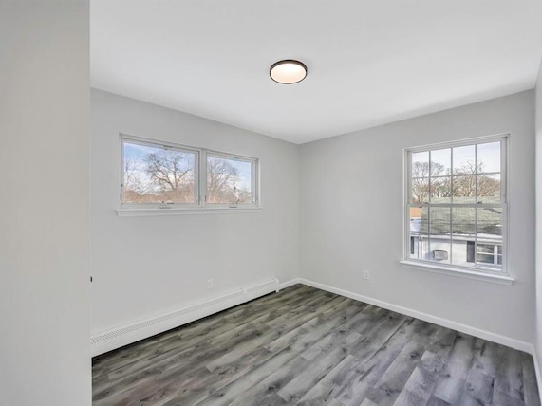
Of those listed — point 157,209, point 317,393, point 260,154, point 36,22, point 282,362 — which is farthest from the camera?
point 260,154

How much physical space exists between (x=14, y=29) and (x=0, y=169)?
1.74 ft

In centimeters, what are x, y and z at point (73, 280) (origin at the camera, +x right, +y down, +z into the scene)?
(-85, 33, 100)

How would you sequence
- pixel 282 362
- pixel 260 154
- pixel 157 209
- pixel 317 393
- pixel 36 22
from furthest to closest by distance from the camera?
pixel 260 154
pixel 157 209
pixel 282 362
pixel 317 393
pixel 36 22

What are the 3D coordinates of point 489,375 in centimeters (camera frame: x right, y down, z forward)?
(183, 145, 202)

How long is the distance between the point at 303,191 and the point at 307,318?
215cm

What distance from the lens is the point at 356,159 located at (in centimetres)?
361

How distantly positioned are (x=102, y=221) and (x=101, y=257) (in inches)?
13.7

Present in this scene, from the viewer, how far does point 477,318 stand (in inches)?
101

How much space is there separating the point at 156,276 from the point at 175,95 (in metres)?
1.96

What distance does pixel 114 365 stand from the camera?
208 cm

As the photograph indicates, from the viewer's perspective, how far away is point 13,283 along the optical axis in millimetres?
867

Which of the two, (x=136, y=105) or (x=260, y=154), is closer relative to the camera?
(x=136, y=105)

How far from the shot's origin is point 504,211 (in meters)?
2.49

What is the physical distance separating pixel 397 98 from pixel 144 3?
7.68ft

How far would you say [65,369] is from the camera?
0.97 metres

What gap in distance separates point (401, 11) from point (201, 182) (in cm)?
249

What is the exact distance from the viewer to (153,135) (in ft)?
8.59

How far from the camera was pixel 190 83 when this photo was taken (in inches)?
86.0

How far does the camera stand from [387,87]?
2266 millimetres

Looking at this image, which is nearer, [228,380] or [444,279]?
[228,380]

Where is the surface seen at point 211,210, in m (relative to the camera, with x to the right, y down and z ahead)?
(-0.79, 0.09, 3.10)

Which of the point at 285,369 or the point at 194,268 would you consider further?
the point at 194,268
